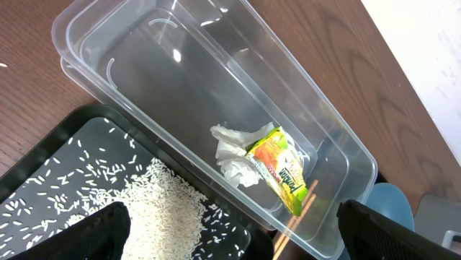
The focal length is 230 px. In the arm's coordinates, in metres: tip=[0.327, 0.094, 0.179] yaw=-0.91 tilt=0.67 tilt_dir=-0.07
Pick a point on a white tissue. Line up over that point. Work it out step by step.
White tissue: pixel (240, 174)
Spot straight below the gripper: (152, 163)
Error right in the picture ≈ 0.090 m
Error up in the picture ≈ -0.011 m
Picture right, in the arm's axes = (cos(yaw), sin(yaw)) = (cos(-0.91), sin(-0.91)) = (0.614, -0.790)
Picture up, in the arm's axes = (-sin(yaw), cos(yaw)) = (0.790, 0.614)
Move = error right × picture right + error up × picture up = 0.090 × (0.614, -0.790) + (-0.011) × (0.790, 0.614) = (0.047, -0.078) m
Target = tip + move = (0.327, 0.094) + (0.047, -0.078) = (0.374, 0.016) m
Distance to move = √(0.047² + (-0.078)²) = 0.091 m
Lined up before moving (within 0.02 m)? 0.091 ≥ 0.02, so no
